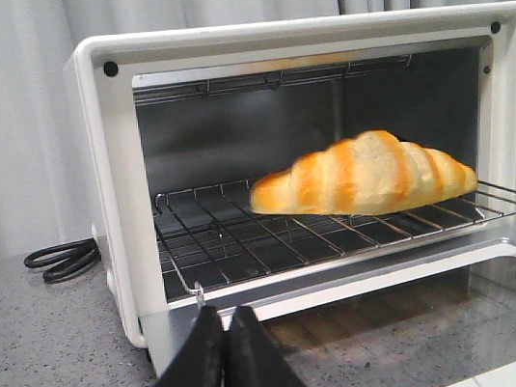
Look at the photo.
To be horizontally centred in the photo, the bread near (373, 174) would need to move left.
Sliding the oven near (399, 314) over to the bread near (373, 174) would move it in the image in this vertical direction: up.
